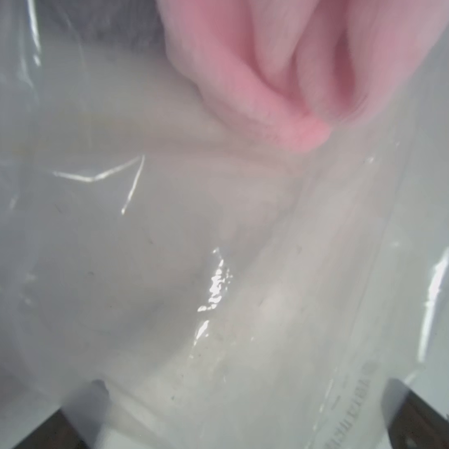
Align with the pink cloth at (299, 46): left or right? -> Right.
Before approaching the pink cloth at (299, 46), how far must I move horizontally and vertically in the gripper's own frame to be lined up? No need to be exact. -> 3 cm right / 10 cm up.
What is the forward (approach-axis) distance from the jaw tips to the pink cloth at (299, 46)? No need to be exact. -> ~6 cm.
